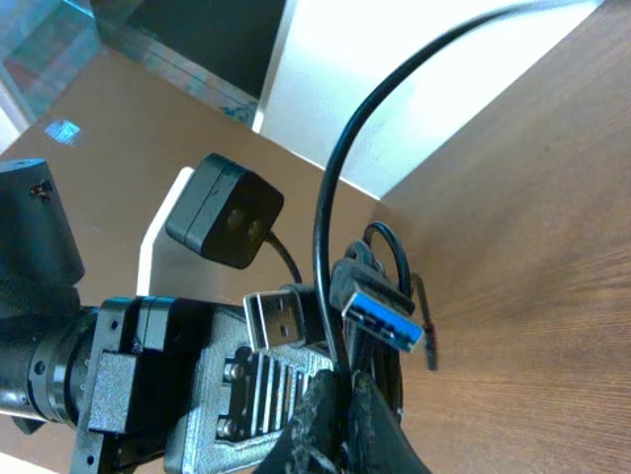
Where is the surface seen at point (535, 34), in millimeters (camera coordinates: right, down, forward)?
(310, -285, 573)

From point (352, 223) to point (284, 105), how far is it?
1.113 feet

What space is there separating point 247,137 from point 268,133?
0.055 metres

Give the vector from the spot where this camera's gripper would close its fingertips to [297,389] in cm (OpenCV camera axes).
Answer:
(-1.4, 2.2, 6.5)

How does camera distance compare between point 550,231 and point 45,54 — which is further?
point 45,54

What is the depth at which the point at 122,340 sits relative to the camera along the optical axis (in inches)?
6.07

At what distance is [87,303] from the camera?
88.7cm

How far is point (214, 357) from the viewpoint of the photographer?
0.551 feet

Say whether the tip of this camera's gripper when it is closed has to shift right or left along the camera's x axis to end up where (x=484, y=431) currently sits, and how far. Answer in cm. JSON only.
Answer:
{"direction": "right", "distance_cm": 13.1}

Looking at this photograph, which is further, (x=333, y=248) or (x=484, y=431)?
(x=333, y=248)

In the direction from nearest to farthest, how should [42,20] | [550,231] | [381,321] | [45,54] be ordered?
[381,321] < [550,231] < [42,20] < [45,54]

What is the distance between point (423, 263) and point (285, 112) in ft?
1.778

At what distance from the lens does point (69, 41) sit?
1298 mm

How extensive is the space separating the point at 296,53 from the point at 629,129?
0.617 metres

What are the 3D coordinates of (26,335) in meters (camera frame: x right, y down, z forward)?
(-0.129, 0.044, 0.201)

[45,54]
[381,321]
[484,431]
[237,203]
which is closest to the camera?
[381,321]

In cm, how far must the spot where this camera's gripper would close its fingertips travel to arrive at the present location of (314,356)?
6.6

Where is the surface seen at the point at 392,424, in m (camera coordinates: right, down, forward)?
(0.012, 0.030, 0.067)

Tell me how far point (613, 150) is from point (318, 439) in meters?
0.401

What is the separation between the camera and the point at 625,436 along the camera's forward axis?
22.7 centimetres

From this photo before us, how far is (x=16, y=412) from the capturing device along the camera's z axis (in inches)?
7.72

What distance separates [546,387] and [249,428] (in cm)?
24.0

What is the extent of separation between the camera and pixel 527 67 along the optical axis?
2.020 ft

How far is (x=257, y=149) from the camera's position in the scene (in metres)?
1.100

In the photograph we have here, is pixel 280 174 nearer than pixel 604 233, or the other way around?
pixel 604 233

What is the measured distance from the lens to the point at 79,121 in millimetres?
993

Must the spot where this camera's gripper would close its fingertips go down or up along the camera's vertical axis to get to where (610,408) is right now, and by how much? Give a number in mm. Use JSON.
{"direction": "down", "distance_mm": 70}
